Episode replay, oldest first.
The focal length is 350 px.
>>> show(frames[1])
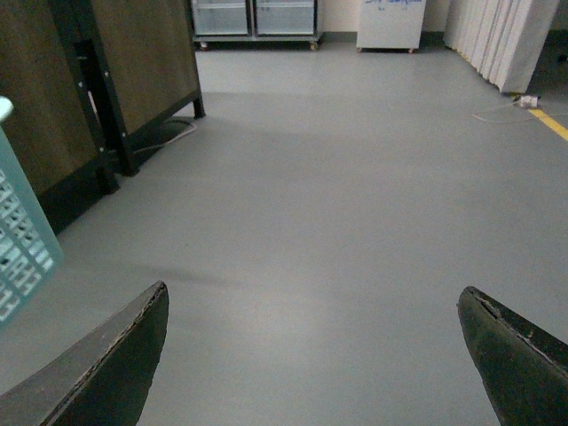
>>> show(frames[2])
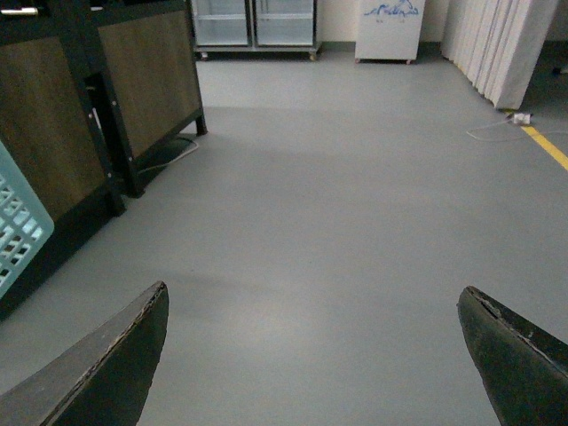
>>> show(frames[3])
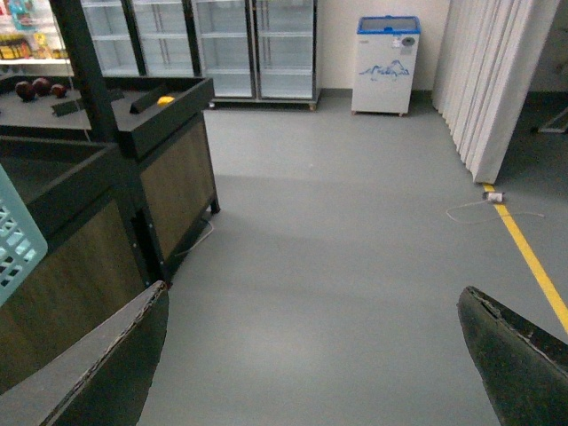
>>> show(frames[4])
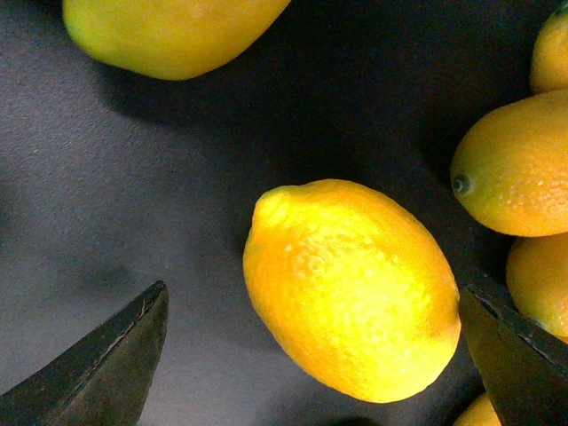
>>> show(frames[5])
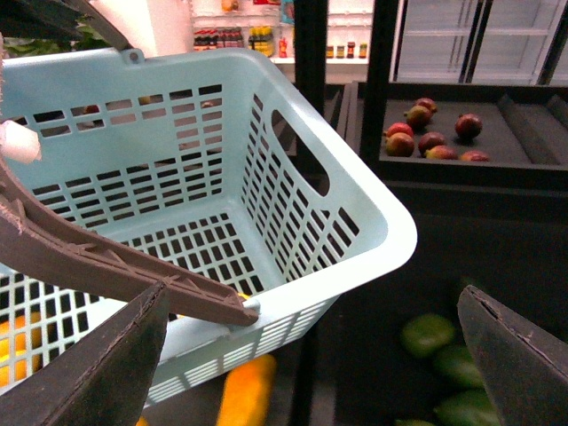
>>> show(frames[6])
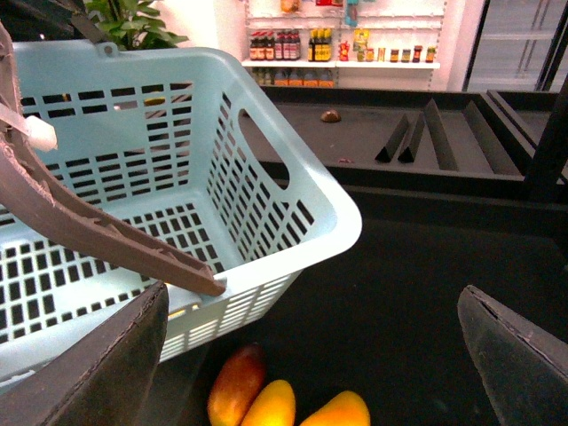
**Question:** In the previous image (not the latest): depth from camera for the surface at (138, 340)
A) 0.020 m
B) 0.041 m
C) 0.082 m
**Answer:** C

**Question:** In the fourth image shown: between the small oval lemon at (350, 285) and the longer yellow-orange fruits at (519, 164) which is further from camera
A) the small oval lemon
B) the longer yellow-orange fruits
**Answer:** B

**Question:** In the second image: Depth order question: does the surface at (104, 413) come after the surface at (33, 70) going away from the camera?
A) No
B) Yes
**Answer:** A

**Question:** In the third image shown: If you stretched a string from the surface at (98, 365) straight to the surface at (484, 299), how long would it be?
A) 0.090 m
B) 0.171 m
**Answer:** A

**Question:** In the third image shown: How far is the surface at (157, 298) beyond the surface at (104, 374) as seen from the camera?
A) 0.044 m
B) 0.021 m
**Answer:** B

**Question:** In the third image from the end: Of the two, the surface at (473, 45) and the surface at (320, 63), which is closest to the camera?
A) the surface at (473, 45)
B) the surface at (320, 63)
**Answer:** B

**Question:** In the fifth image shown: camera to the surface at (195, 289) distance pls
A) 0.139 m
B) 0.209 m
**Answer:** A

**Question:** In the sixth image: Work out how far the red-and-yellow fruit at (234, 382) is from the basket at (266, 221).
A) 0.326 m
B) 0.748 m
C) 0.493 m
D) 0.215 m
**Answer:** D

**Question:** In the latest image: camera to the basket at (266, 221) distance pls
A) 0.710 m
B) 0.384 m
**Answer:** B

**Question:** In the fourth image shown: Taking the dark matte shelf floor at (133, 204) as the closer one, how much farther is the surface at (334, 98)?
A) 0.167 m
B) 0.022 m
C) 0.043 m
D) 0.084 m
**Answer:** B

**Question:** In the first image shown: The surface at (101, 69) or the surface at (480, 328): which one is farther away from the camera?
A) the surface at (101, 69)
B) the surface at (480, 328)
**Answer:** A

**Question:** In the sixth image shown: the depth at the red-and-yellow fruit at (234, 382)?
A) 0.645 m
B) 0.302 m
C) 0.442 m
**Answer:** C

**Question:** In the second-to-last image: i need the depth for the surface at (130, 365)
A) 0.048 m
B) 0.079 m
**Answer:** B

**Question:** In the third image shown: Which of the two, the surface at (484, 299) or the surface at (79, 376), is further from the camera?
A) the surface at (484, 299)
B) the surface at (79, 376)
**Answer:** A

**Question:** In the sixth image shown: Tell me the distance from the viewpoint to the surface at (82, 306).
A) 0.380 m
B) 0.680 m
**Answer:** A

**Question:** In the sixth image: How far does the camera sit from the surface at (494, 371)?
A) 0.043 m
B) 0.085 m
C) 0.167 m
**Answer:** B

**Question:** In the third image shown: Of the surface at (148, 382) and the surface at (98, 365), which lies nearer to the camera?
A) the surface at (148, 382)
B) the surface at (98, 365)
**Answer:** B

